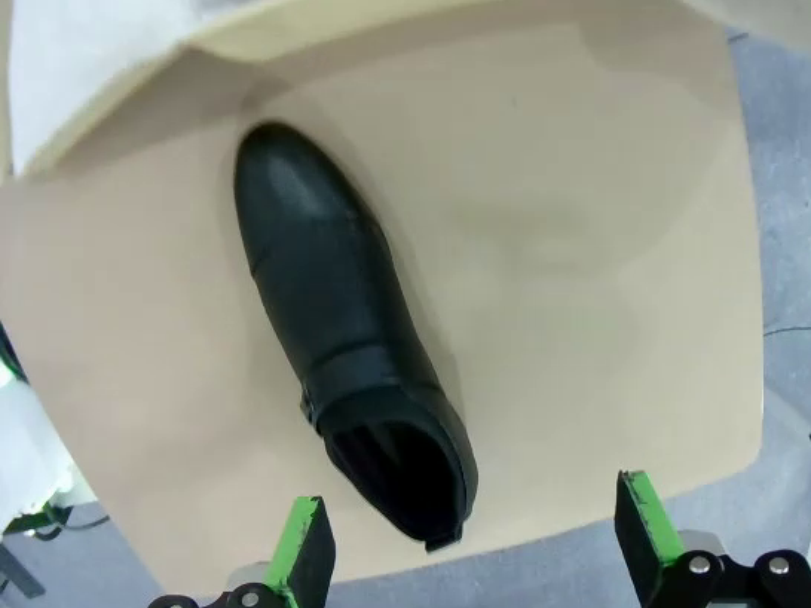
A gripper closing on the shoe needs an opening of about 73mm.
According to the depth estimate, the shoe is 273mm from the camera.
